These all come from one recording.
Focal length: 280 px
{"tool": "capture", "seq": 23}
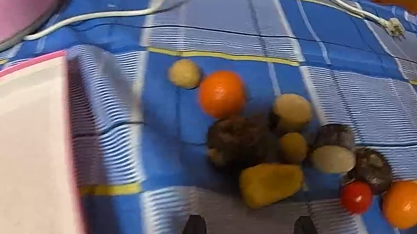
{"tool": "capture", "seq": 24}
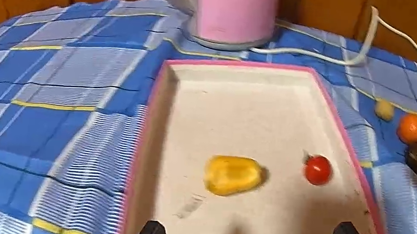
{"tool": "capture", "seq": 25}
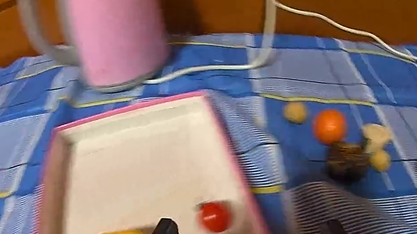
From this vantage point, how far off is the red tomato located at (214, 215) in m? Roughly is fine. 0.21
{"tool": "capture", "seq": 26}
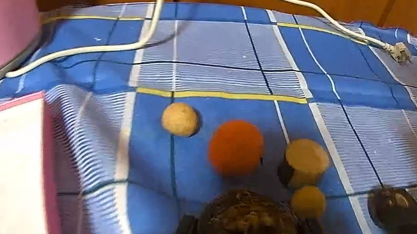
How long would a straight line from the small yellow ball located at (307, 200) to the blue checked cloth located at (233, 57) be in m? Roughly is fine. 0.19
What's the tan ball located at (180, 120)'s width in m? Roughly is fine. 0.03
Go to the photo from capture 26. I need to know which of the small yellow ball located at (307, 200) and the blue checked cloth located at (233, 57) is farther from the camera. blue checked cloth
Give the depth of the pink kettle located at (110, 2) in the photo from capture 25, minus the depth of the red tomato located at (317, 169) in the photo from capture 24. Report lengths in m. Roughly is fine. 0.05
